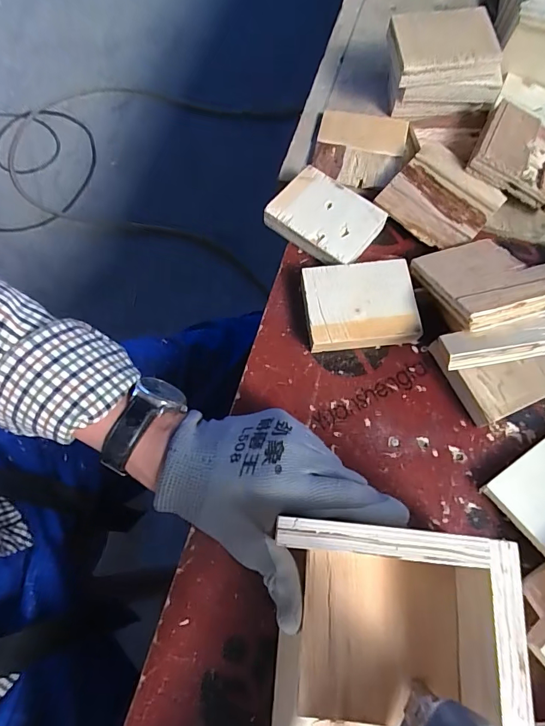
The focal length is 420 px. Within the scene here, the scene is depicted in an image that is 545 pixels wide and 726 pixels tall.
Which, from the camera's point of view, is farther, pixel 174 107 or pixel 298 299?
pixel 174 107

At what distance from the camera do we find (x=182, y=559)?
301 mm

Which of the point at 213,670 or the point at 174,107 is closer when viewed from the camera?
the point at 213,670

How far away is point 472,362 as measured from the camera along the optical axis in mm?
302

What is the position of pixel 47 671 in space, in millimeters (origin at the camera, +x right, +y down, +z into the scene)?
(-200, 274, 370)

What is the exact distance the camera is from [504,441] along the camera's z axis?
0.328 m

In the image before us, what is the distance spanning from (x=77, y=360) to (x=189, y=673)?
0.222m

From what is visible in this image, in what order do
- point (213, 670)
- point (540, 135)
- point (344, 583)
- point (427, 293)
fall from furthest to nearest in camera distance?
point (540, 135), point (427, 293), point (213, 670), point (344, 583)

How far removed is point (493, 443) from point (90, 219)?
3.594 feet

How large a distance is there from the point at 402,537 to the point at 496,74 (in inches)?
16.67

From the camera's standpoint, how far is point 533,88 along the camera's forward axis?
1.391 feet

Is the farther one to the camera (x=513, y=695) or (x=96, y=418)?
(x=96, y=418)

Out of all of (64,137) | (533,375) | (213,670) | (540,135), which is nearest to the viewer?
(213,670)

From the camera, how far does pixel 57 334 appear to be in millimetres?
278

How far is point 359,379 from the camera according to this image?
1.132 ft

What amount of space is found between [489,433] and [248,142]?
1.135m

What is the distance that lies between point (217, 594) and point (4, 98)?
142.4 cm

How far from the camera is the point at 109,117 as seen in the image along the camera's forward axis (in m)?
1.107

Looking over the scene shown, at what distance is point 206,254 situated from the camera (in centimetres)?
105.6

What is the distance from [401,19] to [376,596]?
486 mm

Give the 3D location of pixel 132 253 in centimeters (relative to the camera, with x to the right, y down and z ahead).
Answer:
(-37.2, -29.0, 110.4)

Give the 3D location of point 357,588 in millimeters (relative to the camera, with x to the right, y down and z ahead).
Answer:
(51, 136, 252)

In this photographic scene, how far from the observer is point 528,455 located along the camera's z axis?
311 mm
